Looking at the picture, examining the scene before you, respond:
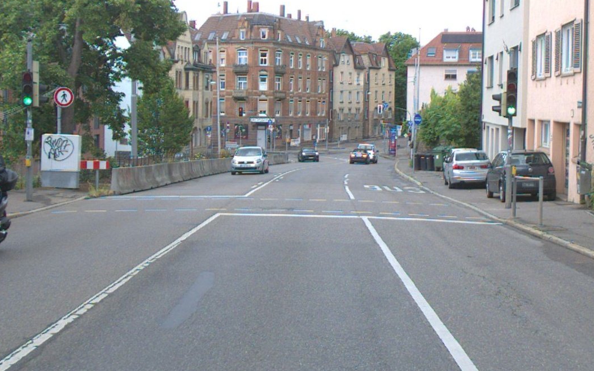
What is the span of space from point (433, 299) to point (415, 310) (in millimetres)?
696

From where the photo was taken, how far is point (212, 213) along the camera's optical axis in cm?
2128

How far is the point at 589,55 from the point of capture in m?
23.3

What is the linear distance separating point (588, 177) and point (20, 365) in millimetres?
18460

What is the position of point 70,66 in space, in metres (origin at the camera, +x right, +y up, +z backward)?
(-9.04, 4.56, -36.85)

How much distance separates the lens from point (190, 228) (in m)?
17.3

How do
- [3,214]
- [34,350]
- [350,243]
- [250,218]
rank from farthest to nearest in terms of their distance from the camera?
[250,218], [350,243], [3,214], [34,350]

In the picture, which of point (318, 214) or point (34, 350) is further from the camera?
point (318, 214)

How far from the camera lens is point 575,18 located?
82.1 feet

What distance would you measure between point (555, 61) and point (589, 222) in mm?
8785

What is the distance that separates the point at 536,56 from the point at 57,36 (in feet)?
61.3

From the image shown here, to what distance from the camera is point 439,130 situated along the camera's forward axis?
48153 millimetres

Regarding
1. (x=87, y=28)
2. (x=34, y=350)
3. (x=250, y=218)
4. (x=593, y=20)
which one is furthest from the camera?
(x=87, y=28)

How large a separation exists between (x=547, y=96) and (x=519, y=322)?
22.1 metres

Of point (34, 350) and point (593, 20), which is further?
point (593, 20)

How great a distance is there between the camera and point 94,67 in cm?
3742

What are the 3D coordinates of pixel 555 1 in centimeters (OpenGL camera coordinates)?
(811, 549, -2805)

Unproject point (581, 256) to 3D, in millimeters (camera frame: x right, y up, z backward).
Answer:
(4494, -1079, -14267)

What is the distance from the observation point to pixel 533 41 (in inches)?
1263

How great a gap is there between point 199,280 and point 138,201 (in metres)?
16.0

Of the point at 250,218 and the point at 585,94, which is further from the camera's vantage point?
the point at 585,94

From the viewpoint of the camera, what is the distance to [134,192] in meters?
30.6

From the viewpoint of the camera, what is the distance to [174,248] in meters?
14.1
